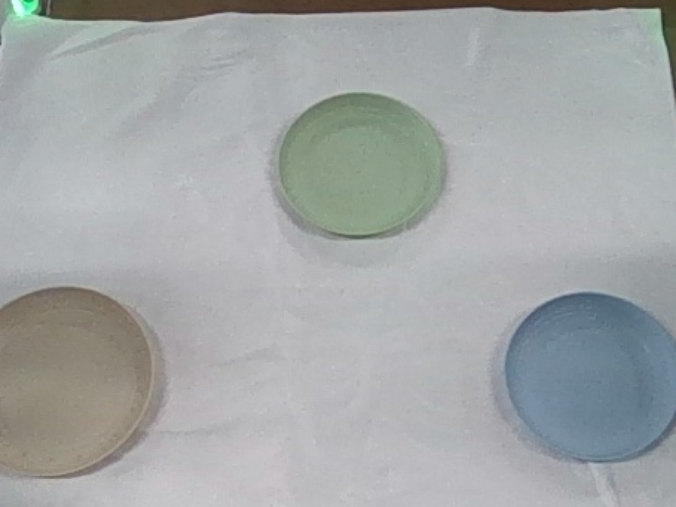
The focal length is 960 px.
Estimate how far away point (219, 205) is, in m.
1.20
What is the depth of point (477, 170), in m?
1.21
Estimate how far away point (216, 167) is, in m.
1.23
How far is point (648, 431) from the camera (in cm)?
108.2
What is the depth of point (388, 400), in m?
1.11
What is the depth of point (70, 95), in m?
1.26
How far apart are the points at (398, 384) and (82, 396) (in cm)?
36.9
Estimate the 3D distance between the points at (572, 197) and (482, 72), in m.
0.21
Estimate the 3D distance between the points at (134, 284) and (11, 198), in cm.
20.1
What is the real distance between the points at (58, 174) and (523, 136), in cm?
59.4
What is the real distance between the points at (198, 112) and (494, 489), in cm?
61.1
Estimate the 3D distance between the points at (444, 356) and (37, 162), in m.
0.57
